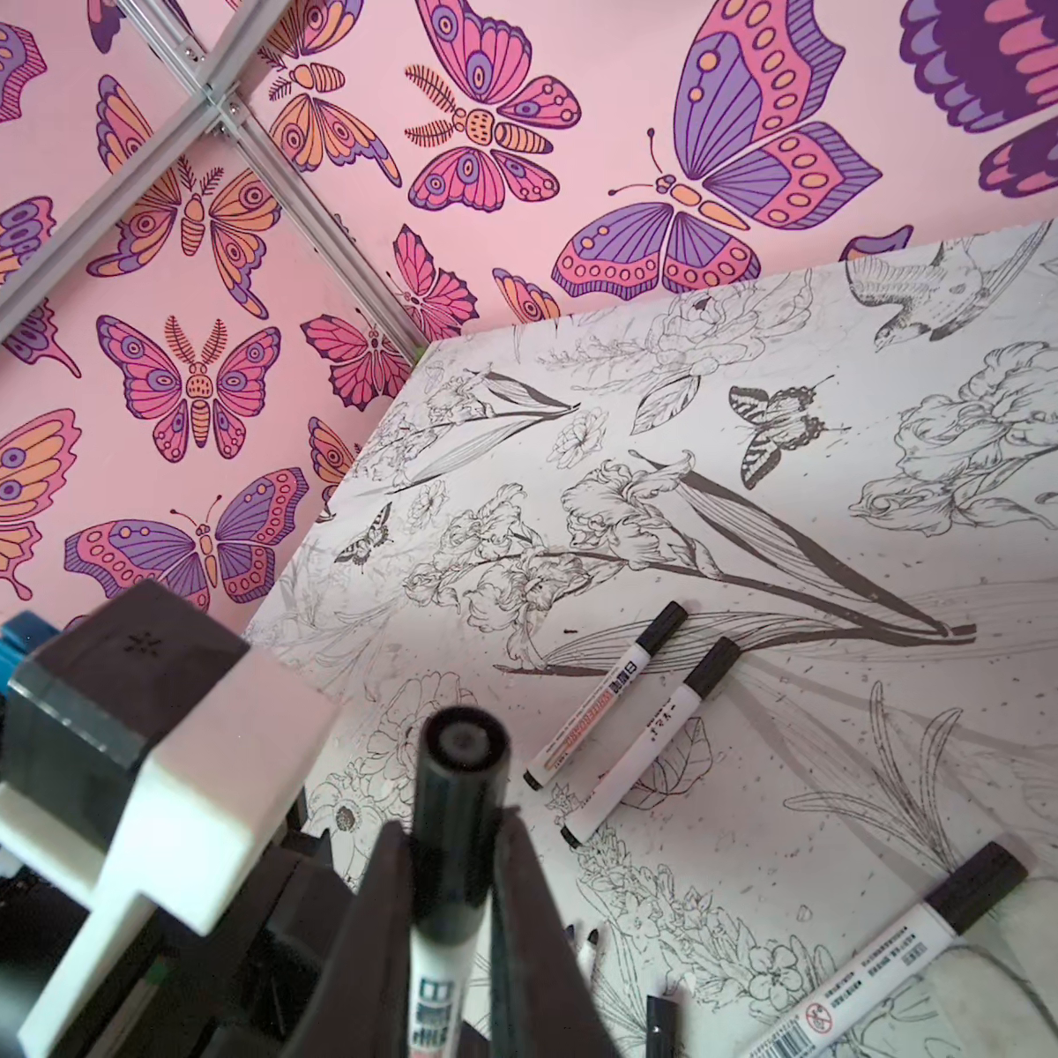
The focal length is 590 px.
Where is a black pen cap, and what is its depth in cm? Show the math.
Location: (465, 740)
Endpoints: (436, 942), (471, 707)
Apparent span = sqrt((471 - 436)^2 + (942 - 707)^2) = 238 px
True span: about 3.5 cm
Distance = focal length * true span / apparent span = 590 * 3.5 / 238 = 8.7 cm
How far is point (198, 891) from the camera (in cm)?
9.2
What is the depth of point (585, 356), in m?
0.593
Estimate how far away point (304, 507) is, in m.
0.835
